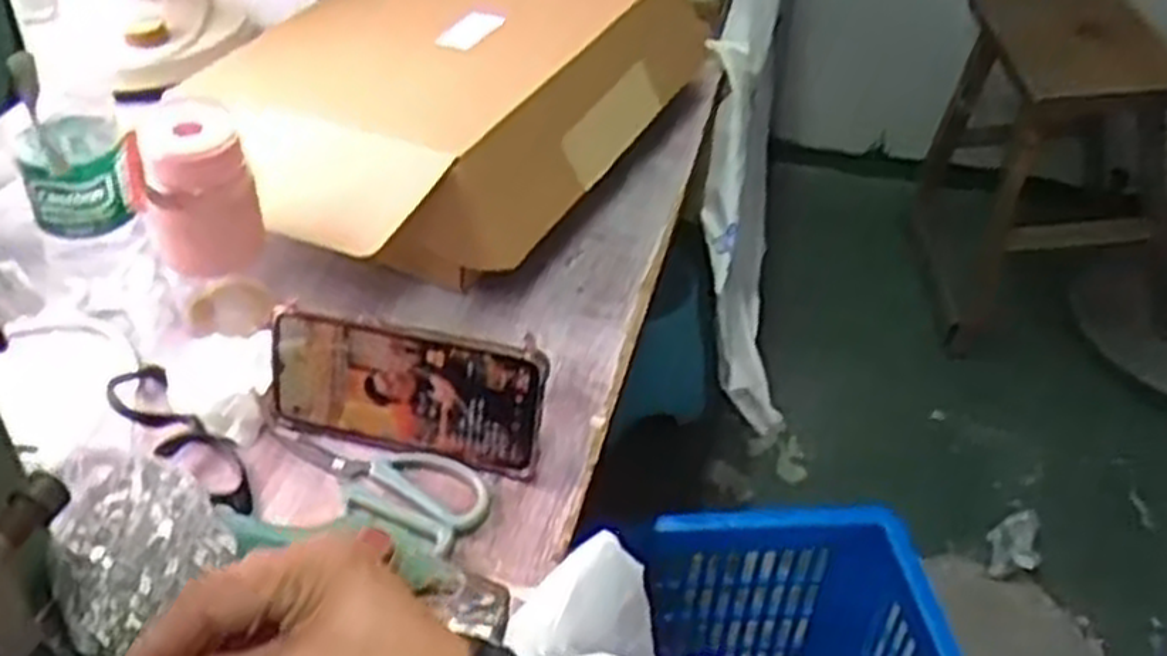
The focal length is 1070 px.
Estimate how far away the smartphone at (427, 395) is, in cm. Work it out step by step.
Edge pixels: (272, 367), (542, 411)
Actual size across the view ≈ 16.1 cm
Size in pixels = sqrt((542 - 272)^2 + (411 - 367)^2) = 274 px
Depth = focal length * actual size / size in pixels = 1070 * 16.1 / 274 = 62.9 cm
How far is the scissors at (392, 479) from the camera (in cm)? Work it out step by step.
Edge pixels: (269, 429), (476, 529)
Actual size across the view ≈ 13.5 cm
Size in pixels = sqrt((476 - 269)^2 + (529 - 429)^2) = 230 px
Depth = focal length * actual size / size in pixels = 1070 * 13.5 / 230 = 62.8 cm
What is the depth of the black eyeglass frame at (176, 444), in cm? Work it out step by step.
Edge pixels: (121, 373), (253, 511)
Actual size across the view ≈ 11.3 cm
Size in pixels = sqrt((253 - 121)^2 + (511 - 373)^2) = 191 px
Depth = focal length * actual size / size in pixels = 1070 * 11.3 / 191 = 63.3 cm
